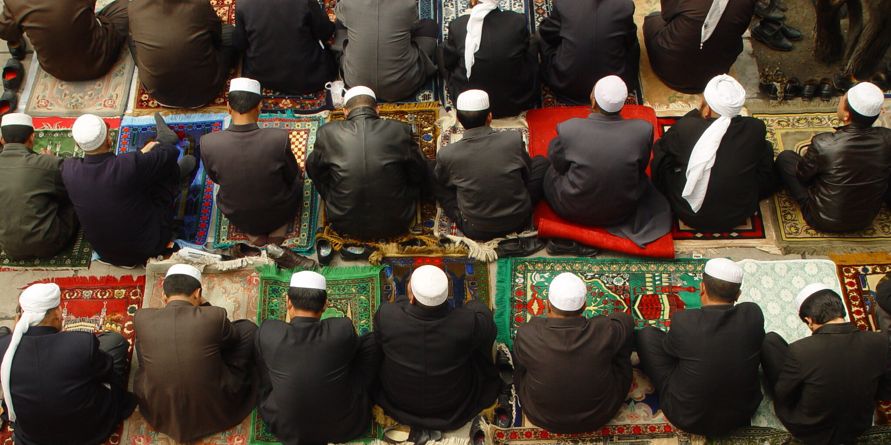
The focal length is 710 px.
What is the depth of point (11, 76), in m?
5.02
